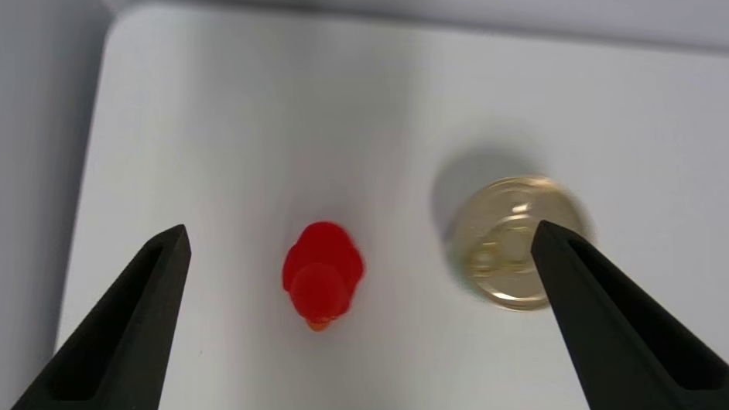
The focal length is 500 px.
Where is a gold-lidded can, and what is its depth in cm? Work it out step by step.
Pixel: (498, 217)
Opposite edges: (481, 293), (551, 181)
Apparent size = √((551 - 481)² + (293 - 181)²) = 132 px
True size ≈ 6.6 cm
Distance from the camera = focal length · true size / apparent size = 500 · 6.6 / 132 = 25.0 cm
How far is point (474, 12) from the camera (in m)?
0.29
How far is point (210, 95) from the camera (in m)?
0.29
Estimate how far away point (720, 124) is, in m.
0.29
